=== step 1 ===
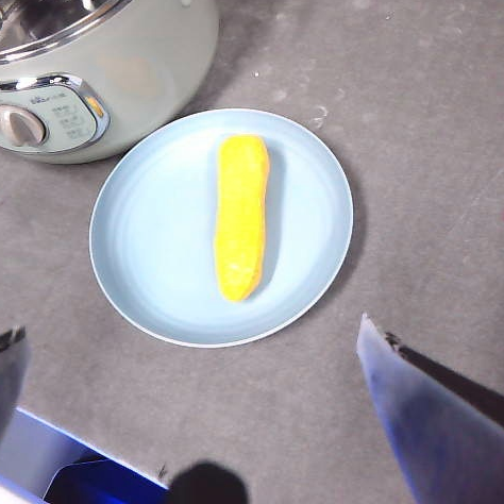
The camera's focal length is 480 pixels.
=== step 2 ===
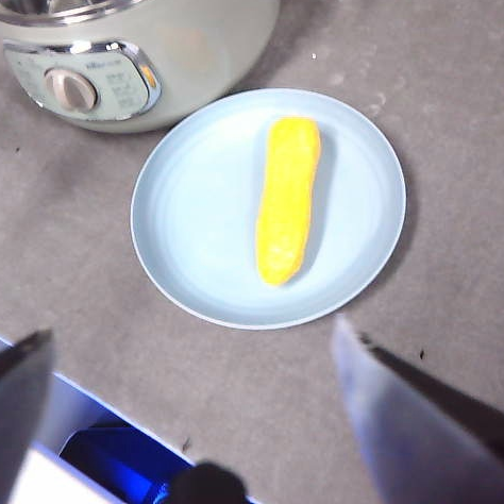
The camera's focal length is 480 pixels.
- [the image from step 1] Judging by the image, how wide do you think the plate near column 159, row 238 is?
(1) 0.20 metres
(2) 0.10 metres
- 1
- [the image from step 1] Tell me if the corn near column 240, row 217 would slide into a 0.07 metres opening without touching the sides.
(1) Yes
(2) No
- 1
